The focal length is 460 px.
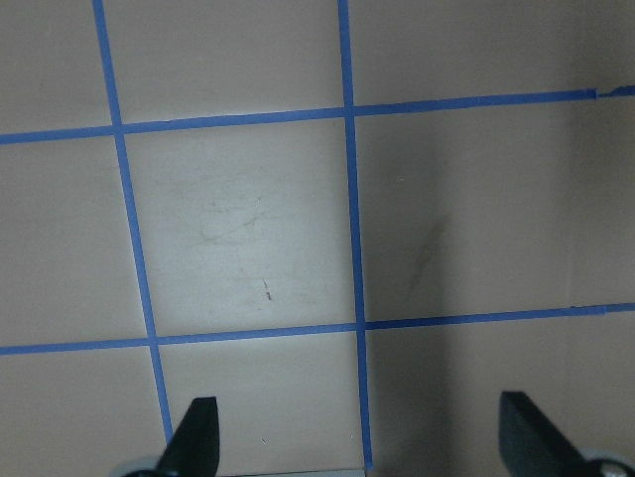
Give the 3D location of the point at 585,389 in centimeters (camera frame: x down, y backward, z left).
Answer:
(17.9, -55.3, -32.0)

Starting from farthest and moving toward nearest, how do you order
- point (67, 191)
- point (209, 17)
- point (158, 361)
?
point (158, 361) > point (67, 191) > point (209, 17)

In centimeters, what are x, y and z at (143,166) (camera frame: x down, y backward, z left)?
(-7.8, -48.7, 18.7)

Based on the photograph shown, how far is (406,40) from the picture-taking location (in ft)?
1.51

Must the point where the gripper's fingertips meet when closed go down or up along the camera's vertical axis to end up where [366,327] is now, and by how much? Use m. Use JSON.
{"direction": "down", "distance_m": 0.043}

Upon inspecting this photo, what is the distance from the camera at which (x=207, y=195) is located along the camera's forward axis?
0.49 metres

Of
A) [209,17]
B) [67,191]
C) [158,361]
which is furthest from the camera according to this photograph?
[158,361]

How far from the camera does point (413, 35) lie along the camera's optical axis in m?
0.46

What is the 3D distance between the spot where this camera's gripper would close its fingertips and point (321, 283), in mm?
358

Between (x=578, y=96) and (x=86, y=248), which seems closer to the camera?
(x=578, y=96)

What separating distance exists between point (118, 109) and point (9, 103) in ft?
0.37

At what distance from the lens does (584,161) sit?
489 mm

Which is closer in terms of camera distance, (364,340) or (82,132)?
(82,132)

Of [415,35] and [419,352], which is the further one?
[419,352]

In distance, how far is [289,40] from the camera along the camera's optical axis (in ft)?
1.50

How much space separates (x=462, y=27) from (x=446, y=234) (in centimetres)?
21.1

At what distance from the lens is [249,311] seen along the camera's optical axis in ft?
1.73

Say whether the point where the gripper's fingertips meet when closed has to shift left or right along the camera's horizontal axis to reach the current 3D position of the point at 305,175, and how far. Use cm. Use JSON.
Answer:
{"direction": "left", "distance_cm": 2.8}

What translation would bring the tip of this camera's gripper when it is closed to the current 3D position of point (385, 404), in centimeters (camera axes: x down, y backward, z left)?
(14.1, -39.5, -6.6)

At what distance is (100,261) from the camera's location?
20.09 inches

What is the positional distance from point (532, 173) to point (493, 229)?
0.07 m

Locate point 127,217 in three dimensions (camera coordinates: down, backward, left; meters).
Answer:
(-0.025, -0.499, 0.209)

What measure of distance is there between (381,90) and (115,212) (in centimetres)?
31.0

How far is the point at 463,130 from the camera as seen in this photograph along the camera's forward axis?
48.1 cm

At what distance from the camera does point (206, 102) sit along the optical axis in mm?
472

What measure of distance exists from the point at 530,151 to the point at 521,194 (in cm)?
4.6

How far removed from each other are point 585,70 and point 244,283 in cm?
42.2
